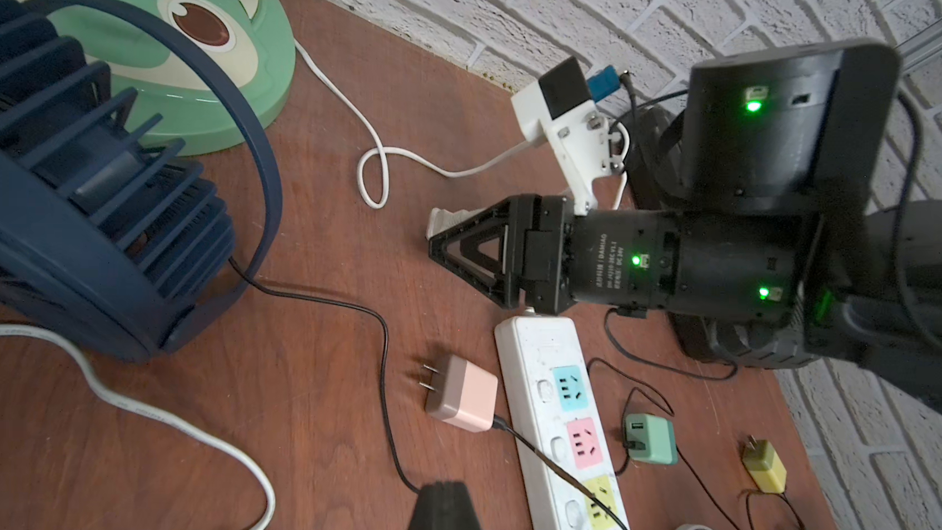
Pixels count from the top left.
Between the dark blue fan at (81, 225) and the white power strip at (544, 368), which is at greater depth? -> The farther one is the white power strip.
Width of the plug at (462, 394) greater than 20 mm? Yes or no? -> yes
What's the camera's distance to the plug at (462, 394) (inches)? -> Maybe 10.2 in.
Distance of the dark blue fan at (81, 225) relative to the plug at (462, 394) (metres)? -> Just about 0.211 m.
